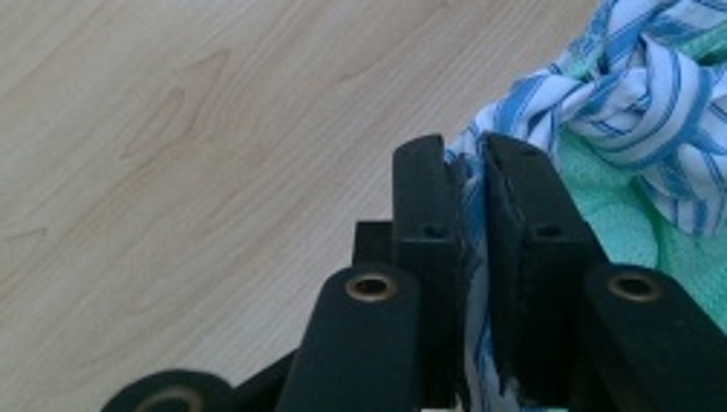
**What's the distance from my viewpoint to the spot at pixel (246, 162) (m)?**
0.244

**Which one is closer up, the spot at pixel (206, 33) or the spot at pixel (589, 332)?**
spot at pixel (589, 332)

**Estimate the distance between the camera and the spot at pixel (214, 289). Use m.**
0.227

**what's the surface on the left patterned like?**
light wood grain

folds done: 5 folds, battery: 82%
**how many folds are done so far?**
5 folds

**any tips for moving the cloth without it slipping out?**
grip firmly, lift slowly

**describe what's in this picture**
A black two-jaw gripper is closed on a piece of fabric above a pale surface, with more knotted and green cloth off to the right.

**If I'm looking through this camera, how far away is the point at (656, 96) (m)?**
0.094

